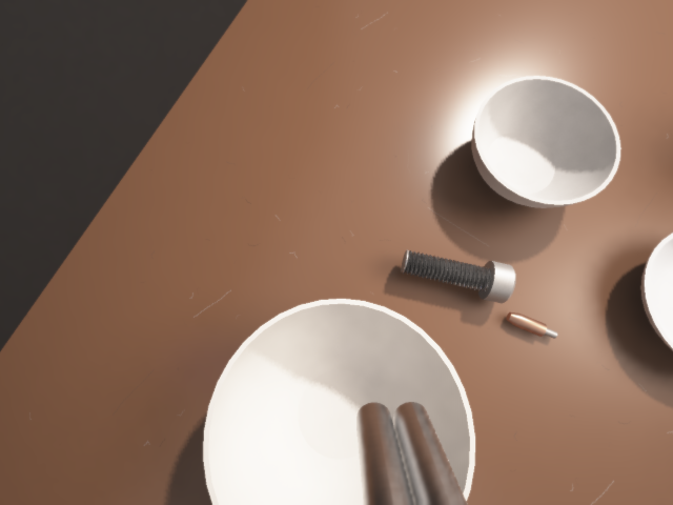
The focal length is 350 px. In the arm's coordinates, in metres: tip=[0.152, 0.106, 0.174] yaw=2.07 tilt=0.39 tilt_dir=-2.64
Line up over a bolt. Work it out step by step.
Bolt: pixel (475, 277)
Going straight down, the gripper lands at: (359, 374)
Gap right in the image ≈ 0.089 m
Gap up in the image ≈ 0.072 m
Image right, in the arm's axes = (cos(yaw), sin(yaw)) = (cos(2.07), sin(2.07)) = (-0.479, 0.878)
Image up, in the arm's axes = (-sin(yaw), cos(yaw)) = (-0.878, -0.479)
Move = gap right × image right + gap up × image up = 0.089 × (-0.479, 0.878) + 0.072 × (-0.878, -0.479) = (-0.106, 0.044) m
New position = tip + move = (0.152, 0.106) + (-0.106, 0.044) = (0.046, 0.150) m
Distance to move = √((-0.106)² + 0.044²) = 0.115 m
Lined up to begin with (within 0.02 m)? 0.115 ≥ 0.02, so no
